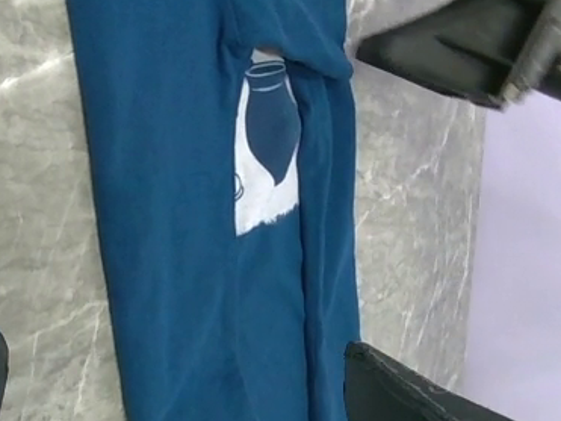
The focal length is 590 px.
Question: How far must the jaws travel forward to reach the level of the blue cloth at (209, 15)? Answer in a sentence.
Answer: That'd be 20.1 cm.

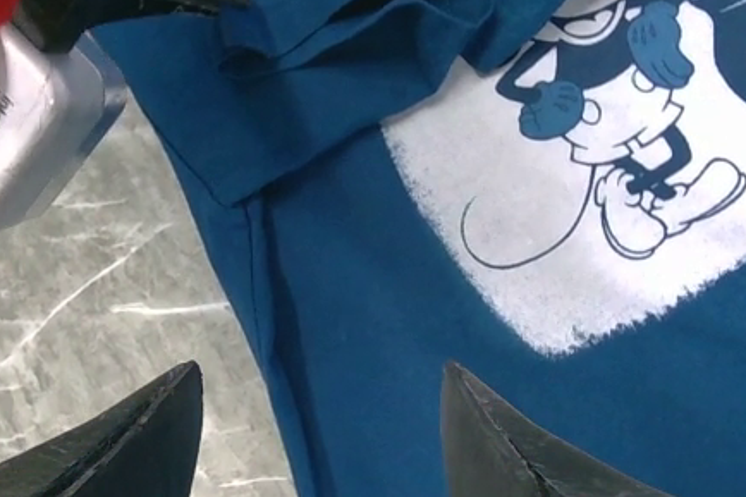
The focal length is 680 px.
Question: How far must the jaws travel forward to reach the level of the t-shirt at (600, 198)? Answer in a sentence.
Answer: That'd be 10.2 cm.

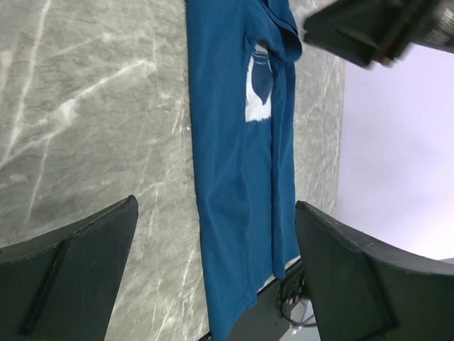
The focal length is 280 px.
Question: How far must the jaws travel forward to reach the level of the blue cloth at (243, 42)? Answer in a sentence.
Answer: That'd be 26.0 cm.

